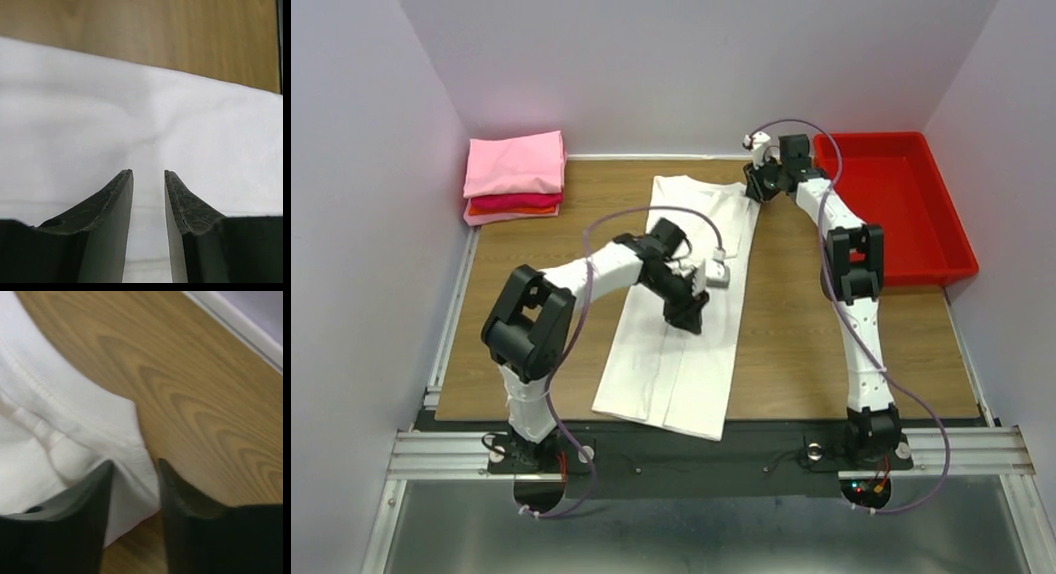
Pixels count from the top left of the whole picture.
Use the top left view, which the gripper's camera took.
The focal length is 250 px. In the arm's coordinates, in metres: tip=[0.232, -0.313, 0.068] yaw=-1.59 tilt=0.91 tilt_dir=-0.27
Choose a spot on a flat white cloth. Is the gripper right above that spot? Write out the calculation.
Flat white cloth: pixel (143, 118)
Going straight down, the gripper lands at: (130, 167)
Offset right in the picture ≈ 0.011 m
Offset up in the picture ≈ 0.039 m
Picture right, in the arm's axes = (cos(yaw), sin(yaw)) = (cos(-1.59), sin(-1.59)) = (-0.019, -1.000)
Picture up, in the arm's axes = (-sin(yaw), cos(yaw)) = (1.000, -0.019)
Move = offset right × picture right + offset up × picture up = 0.011 × (-0.019, -1.000) + 0.039 × (1.000, -0.019) = (0.039, -0.012) m
Goal = tip + move = (0.232, -0.313) + (0.039, -0.012) = (0.271, -0.325) m
Distance to move = √(0.039² + (-0.012)²) = 0.041 m
Lined up (within 0.02 m)? 0.041 ≥ 0.02, so no
